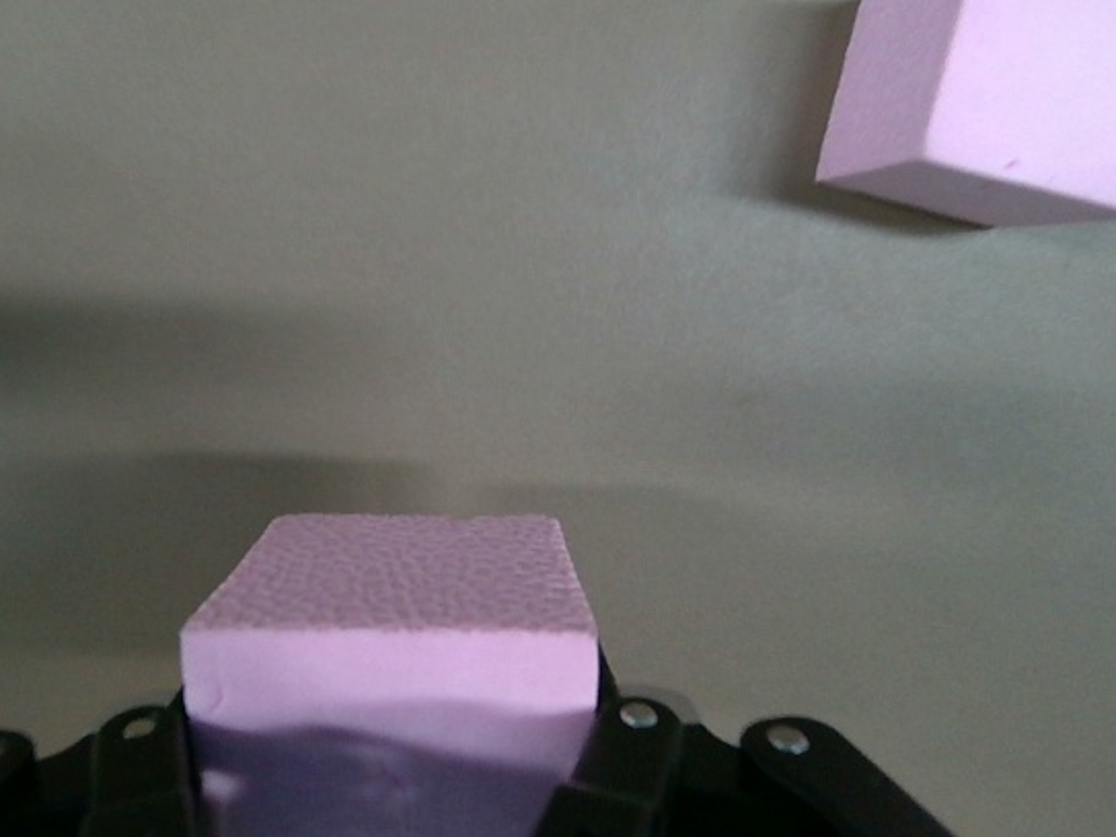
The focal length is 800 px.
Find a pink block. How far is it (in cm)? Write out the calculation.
Location: (391, 671)
Edge pixels: (183, 675), (597, 675)
Span in the image = 597 − 183 = 414 px
Physical span ≈ 6.3 cm
Depth = focal length × physical span / span in the image = 800 × 6.3 / 414 = 12.2 cm
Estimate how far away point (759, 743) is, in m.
0.106
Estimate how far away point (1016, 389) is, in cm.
26.2
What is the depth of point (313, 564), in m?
0.145
